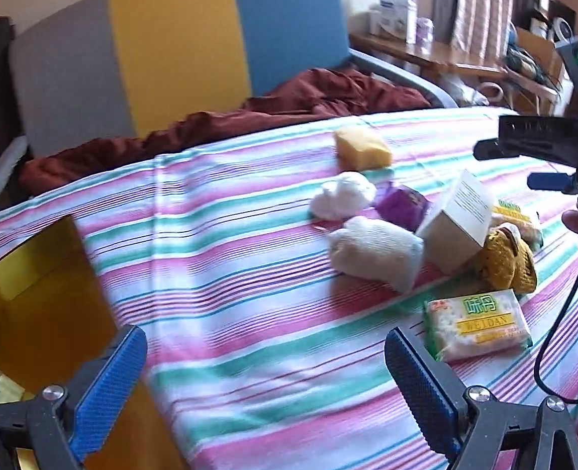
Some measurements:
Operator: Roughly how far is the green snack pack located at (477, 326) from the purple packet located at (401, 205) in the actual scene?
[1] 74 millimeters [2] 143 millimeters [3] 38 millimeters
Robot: 2
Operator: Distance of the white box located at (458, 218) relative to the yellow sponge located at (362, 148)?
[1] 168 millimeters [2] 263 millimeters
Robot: 1
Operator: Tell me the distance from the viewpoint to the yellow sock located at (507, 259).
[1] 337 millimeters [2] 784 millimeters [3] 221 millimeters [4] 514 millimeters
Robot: 3
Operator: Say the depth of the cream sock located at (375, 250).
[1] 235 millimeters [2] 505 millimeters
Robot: 1
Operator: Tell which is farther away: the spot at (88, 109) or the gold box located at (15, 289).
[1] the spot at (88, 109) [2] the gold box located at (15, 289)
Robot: 1
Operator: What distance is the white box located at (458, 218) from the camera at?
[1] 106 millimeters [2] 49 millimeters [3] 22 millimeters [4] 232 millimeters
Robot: 4
